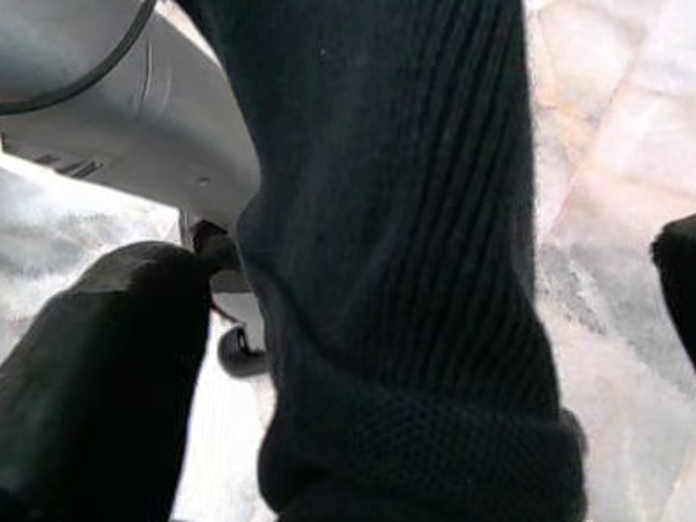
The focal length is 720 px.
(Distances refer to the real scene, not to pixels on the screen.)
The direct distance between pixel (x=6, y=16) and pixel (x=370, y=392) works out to 262mm.
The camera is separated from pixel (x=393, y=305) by 76mm.
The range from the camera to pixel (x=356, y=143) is 82mm.
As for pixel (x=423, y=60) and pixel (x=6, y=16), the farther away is pixel (x=6, y=16).
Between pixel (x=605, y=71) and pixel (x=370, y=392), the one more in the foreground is pixel (x=370, y=392).
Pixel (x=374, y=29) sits 79mm from the camera.
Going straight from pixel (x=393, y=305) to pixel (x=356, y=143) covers 20mm.
